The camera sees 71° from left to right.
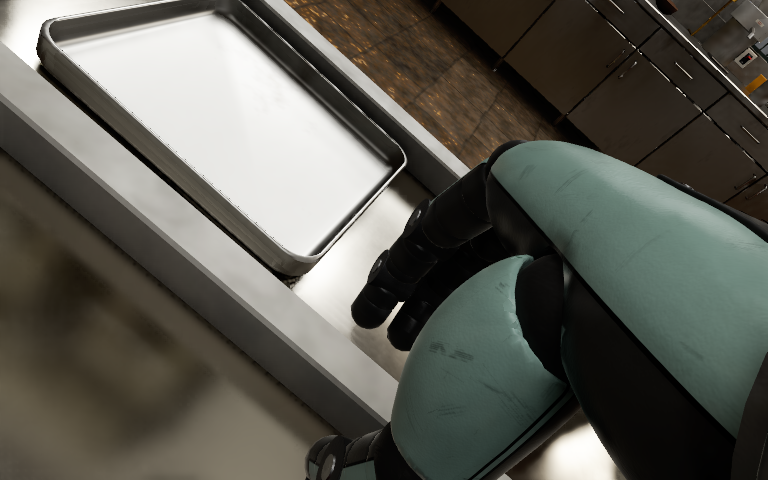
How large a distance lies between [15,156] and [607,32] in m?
3.15

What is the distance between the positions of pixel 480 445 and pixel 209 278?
0.21m

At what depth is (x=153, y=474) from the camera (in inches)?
9.19

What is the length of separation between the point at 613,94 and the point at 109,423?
3263 mm

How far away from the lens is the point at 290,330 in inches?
11.04

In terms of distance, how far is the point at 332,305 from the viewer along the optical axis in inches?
13.89

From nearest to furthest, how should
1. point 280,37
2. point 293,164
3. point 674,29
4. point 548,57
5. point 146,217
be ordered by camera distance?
point 146,217, point 293,164, point 280,37, point 674,29, point 548,57

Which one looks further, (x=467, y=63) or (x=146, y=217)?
(x=467, y=63)

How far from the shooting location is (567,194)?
9.6cm

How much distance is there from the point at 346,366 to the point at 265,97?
25.1 centimetres

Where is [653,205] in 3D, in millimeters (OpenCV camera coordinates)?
(41, -5, 82)

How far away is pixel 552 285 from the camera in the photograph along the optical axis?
8.6 centimetres

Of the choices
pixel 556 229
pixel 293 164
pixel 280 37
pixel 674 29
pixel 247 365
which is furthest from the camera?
pixel 674 29

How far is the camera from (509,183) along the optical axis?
115 mm

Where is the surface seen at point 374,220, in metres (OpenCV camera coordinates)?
(-0.008, -0.016, 0.434)

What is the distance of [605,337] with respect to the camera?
7.1cm

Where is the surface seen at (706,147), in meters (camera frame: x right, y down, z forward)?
(1.789, -0.513, 3.004)

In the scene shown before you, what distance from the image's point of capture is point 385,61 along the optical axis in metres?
2.43

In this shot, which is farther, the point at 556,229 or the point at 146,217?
the point at 146,217

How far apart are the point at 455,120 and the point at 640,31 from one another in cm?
120.7

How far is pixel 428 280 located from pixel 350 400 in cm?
11.3

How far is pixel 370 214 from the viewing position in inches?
17.17
